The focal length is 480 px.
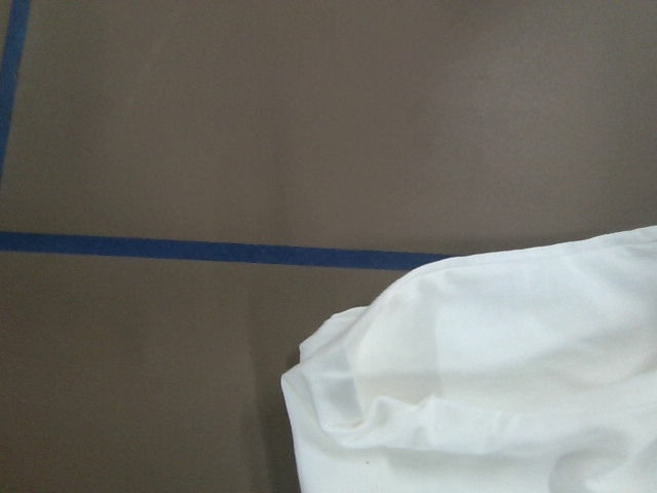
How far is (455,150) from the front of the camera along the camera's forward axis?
0.264 meters

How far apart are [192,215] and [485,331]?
159mm

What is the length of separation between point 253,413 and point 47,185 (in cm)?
15.8

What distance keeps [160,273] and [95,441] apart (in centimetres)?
8.4

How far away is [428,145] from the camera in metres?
0.263

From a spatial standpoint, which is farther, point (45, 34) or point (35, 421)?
point (45, 34)

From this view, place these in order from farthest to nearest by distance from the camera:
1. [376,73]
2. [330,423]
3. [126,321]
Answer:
[376,73] > [126,321] > [330,423]

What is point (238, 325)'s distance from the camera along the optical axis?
0.241m

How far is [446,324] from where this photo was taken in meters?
0.232

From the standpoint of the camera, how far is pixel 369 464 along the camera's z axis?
21.8 centimetres

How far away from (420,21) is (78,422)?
0.913 ft

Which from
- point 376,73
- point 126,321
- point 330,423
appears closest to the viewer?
point 330,423

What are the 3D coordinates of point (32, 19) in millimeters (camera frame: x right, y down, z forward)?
(-161, -125, 257)

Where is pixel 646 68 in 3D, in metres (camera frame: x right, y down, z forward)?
(0.187, -0.107, 0.279)

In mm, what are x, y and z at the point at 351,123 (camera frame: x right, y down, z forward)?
(12, -69, 262)

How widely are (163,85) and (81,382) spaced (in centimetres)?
15.9

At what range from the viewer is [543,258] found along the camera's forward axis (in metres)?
0.240

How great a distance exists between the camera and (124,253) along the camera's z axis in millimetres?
243

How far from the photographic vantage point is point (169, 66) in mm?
260

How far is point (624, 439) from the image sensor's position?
0.741 ft

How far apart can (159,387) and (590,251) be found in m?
0.227

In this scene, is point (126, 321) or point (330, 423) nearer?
point (330, 423)
